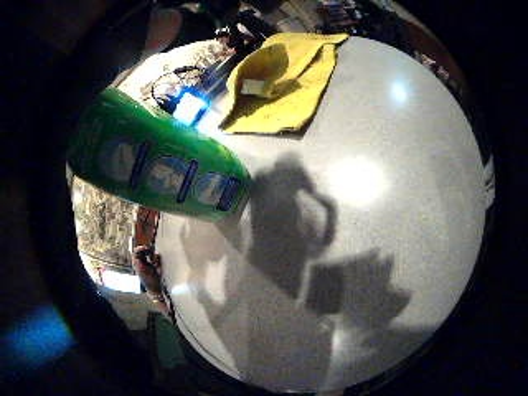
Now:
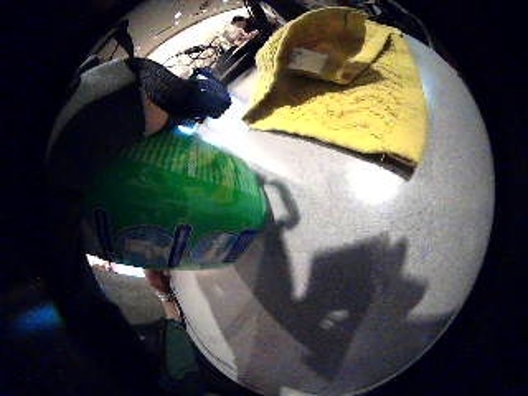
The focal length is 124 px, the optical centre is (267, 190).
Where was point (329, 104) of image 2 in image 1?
[265, 111]
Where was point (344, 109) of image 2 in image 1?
[271, 112]
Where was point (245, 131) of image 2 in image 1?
[220, 136]
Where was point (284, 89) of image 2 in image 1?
[241, 106]
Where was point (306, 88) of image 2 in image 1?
[254, 103]
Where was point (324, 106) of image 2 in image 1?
[262, 113]
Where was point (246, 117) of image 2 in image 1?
[220, 126]
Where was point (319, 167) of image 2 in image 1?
[257, 147]
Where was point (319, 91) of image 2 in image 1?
[261, 104]
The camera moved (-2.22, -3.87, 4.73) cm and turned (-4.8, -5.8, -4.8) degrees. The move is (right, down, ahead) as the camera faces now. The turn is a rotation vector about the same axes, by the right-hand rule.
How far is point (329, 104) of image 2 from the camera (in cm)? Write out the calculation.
Same point in image 1: (265, 111)
Lens distortion: too large to triangulate
Depth ≈ 6.2 cm
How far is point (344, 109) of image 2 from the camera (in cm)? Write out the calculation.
Same point in image 1: (271, 112)
Lens distortion: too large to triangulate
Depth ≈ 5.6 cm
